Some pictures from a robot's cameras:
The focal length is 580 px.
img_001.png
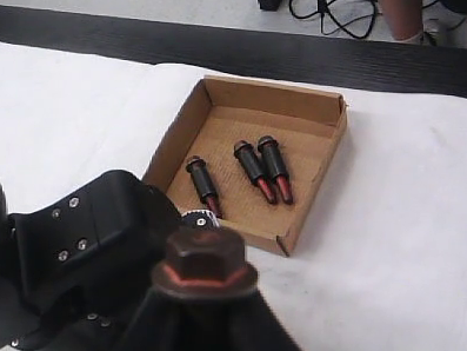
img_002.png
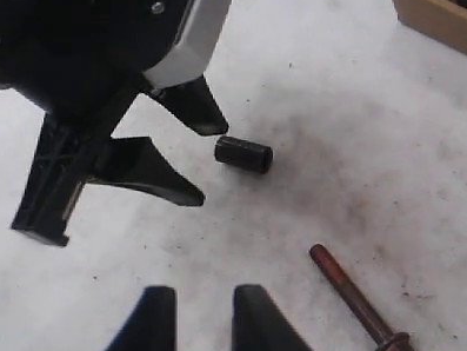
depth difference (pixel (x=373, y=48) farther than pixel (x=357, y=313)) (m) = 0.075
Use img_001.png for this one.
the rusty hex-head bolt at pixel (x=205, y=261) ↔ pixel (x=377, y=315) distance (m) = 0.390
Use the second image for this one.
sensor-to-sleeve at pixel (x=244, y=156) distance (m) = 0.361
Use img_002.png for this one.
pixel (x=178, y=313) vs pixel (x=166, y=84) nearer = pixel (x=166, y=84)
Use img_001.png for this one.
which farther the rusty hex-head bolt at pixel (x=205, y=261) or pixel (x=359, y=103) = pixel (x=359, y=103)
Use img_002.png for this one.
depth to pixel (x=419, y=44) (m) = 0.366
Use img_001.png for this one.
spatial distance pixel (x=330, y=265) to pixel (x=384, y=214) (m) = 0.064
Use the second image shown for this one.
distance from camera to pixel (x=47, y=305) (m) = 0.383
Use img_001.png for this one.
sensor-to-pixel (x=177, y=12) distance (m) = 1.831
